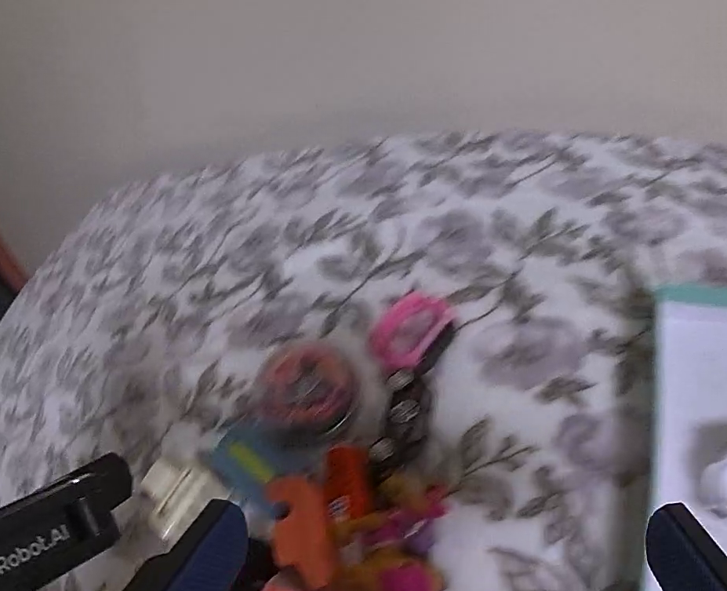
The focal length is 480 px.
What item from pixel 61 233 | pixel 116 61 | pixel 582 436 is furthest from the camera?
pixel 61 233

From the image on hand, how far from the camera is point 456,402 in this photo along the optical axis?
286 mm

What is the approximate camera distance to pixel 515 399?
27.5 cm

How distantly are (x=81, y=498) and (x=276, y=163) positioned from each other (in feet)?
1.817

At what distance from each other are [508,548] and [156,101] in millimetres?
755

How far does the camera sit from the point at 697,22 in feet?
1.104

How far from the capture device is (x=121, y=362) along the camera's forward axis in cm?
43.0

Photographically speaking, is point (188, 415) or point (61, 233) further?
point (61, 233)

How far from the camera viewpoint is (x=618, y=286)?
308mm

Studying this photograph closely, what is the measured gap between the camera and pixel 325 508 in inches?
9.82

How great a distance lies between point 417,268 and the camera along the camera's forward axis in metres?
0.383

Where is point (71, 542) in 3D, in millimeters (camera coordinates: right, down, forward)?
(-85, 63, 104)

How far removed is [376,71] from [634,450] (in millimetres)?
477

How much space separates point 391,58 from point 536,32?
0.539 ft

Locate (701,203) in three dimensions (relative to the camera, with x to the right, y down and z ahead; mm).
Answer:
(284, -90, 338)

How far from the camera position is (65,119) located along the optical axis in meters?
0.760

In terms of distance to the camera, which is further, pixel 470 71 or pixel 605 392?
pixel 470 71

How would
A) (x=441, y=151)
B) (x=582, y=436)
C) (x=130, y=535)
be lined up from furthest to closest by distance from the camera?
(x=441, y=151) → (x=130, y=535) → (x=582, y=436)

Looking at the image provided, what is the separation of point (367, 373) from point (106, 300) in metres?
0.383

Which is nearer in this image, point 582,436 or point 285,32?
point 582,436

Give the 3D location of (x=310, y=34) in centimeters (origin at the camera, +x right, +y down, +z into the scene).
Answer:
(-7.5, -31.4, 52.2)

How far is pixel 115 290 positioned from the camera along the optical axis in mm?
536

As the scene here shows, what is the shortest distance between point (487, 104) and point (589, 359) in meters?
0.337
